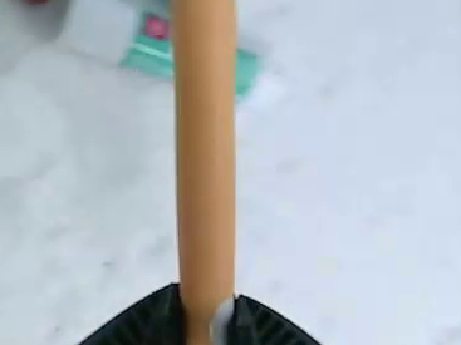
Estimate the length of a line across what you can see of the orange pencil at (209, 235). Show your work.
Real span ≈ 1.3 cm
Opposite edges: (178, 236), (236, 235)
Span in the image = √((236 - 178)² + (236 - 235)²) = 58 px
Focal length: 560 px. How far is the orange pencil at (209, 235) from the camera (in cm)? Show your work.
Depth = focal length × real span / span in the image = 560 × 1.3 / 58 = 12.6 cm
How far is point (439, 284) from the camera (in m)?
0.32
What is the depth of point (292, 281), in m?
0.28
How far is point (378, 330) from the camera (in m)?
0.31
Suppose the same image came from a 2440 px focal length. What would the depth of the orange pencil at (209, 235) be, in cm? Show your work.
Depth = focal length × real span / span in the image = 2440 × 1.3 / 58 = 54.7 cm
